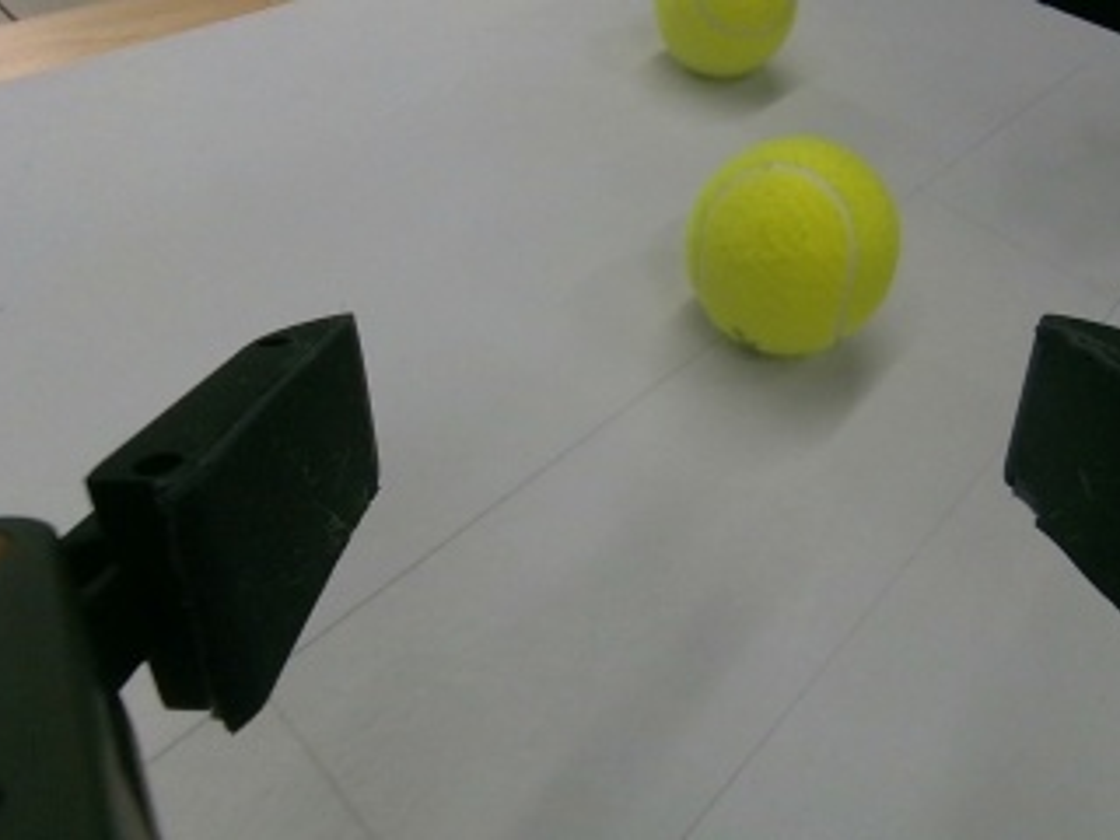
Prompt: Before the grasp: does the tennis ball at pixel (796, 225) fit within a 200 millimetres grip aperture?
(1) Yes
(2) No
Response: (1)

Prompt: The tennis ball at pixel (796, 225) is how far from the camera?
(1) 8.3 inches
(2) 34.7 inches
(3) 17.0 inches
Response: (1)

